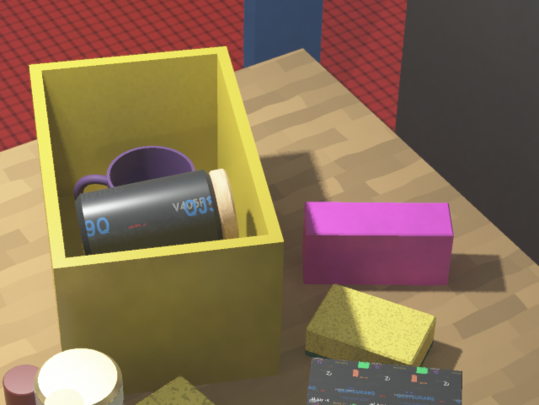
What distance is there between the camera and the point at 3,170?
161.1 centimetres

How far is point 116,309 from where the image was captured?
1.295 m

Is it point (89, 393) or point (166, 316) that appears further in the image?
point (166, 316)

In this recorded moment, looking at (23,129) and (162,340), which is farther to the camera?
(23,129)

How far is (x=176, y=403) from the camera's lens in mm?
1308

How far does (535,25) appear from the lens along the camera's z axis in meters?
1.655

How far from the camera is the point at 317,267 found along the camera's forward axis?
57.78 inches

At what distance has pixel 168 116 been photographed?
5.027ft

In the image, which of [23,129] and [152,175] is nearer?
[152,175]

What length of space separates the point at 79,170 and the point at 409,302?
37.7 centimetres

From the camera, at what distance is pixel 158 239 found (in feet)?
4.354

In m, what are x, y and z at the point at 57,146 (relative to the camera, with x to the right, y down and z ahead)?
(-0.220, -0.058, 1.530)

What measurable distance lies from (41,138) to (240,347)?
270 millimetres

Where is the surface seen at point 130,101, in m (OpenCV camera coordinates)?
(-0.142, -0.103, 1.511)

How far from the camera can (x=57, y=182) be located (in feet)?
5.123

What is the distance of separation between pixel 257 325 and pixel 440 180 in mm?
363

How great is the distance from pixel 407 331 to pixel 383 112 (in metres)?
1.807
